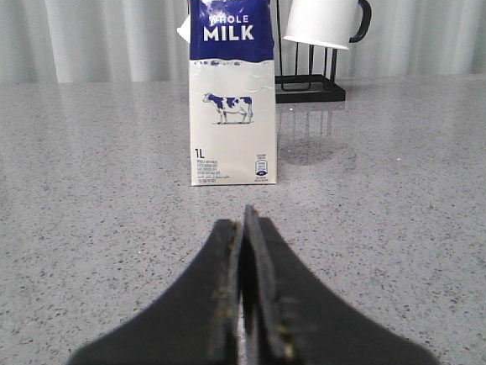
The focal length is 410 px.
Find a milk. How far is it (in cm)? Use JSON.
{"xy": [232, 76], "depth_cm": 31.5}
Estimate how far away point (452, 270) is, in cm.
25.1
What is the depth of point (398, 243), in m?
0.278
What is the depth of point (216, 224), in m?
0.113
